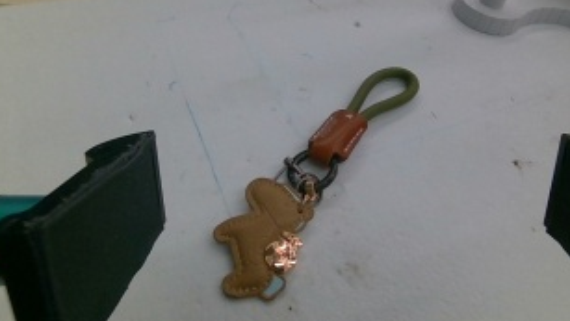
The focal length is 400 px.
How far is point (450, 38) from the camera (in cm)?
32.2
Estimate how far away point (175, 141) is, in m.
0.23
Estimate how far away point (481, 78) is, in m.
0.29
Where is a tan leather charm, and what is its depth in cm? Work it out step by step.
Position in the image: (257, 232)
Opposite edges: (228, 295), (286, 187)
Apparent size = √((286 - 228)² + (295 - 187)²) = 123 px
Physical size ≈ 5.6 cm
Distance from the camera = focal length × physical size / apparent size = 400 × 5.6 / 123 = 18.2 cm
